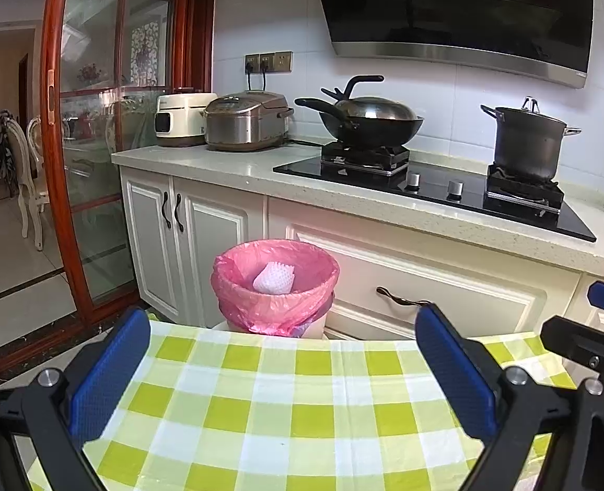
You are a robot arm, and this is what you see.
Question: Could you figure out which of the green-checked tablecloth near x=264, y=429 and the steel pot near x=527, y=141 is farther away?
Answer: the steel pot

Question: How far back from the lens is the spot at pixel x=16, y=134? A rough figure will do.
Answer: 59in

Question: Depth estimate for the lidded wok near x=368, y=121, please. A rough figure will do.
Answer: 30in

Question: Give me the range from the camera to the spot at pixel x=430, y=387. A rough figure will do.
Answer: 17in

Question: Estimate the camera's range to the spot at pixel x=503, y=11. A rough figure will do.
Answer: 24in

